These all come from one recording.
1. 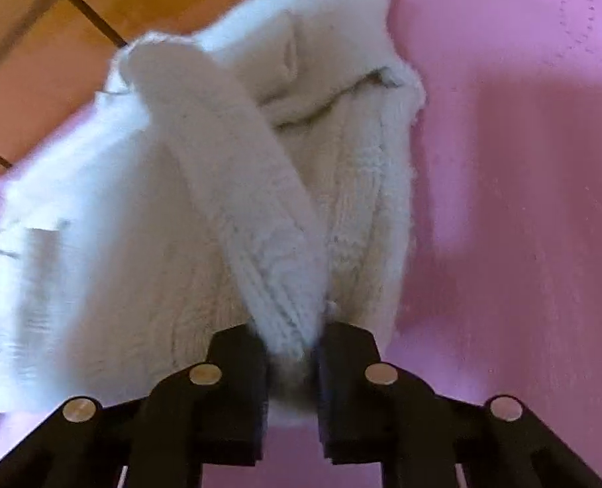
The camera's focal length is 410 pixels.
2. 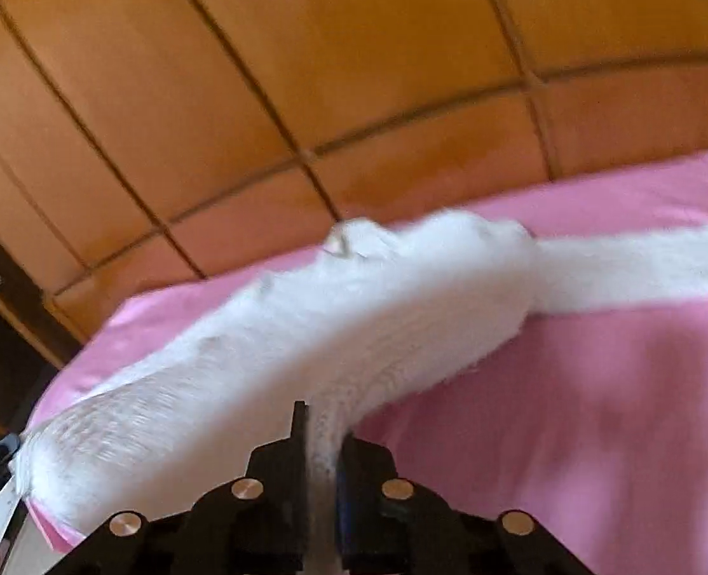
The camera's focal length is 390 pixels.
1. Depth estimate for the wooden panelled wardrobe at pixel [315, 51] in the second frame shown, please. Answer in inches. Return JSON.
{"result_in": 19.6}
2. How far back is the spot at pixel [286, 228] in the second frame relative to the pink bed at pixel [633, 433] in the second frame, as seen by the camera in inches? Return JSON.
{"result_in": 20.3}
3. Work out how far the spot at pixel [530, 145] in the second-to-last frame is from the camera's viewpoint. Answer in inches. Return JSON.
{"result_in": 6.1}
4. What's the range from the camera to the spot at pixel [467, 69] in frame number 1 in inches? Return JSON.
{"result_in": 7.5}
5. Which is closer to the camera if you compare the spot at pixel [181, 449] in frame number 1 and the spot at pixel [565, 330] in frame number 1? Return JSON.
{"result": "spot at pixel [181, 449] in frame number 1"}
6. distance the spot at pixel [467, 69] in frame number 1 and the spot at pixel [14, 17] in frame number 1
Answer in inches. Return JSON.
{"result_in": 21.0}
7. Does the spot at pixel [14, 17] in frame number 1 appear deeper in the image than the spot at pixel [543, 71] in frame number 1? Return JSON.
{"result": true}
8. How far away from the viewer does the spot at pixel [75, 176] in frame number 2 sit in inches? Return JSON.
{"result_in": 28.9}
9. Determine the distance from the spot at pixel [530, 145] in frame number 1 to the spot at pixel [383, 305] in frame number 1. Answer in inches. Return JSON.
{"result_in": 3.7}
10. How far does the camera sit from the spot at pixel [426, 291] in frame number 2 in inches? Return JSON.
{"result_in": 16.6}
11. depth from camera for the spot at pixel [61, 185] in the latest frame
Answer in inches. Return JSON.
{"result_in": 29.9}
